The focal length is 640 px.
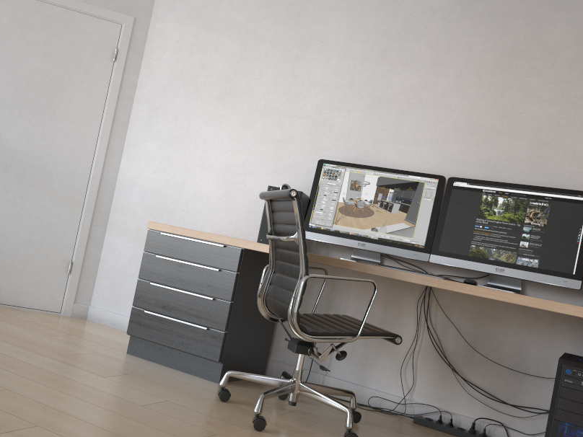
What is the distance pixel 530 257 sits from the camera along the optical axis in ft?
10.0

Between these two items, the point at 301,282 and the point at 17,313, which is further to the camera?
the point at 17,313

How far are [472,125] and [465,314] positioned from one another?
3.28ft

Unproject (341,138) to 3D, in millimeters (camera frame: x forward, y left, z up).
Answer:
(3757, -293, 466)

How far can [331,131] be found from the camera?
12.4 ft

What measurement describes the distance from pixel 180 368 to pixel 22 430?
1.37m

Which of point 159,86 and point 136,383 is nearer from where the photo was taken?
point 136,383

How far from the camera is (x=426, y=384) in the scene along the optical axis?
3.36 meters

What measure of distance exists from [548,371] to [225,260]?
66.0 inches

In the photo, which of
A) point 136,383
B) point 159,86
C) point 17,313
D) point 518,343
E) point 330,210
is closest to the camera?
point 136,383

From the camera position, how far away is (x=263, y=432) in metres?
2.57

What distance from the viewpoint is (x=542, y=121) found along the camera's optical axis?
10.8 feet

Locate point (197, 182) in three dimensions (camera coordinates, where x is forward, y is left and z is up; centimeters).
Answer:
(416, 61, 23)

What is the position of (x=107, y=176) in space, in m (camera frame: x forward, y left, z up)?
(4.44, 1.29, 0.29)

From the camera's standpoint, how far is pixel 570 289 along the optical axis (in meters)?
3.13

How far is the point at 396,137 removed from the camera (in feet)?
11.9

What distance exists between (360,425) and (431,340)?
629 mm

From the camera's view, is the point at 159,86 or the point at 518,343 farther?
the point at 159,86

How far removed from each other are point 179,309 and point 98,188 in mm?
1456

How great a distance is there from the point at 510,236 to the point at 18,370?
7.71ft

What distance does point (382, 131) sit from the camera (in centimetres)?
365

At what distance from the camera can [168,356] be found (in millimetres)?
3417

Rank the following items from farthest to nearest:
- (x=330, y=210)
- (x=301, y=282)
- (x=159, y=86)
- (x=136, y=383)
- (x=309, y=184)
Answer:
(x=159, y=86)
(x=309, y=184)
(x=330, y=210)
(x=136, y=383)
(x=301, y=282)
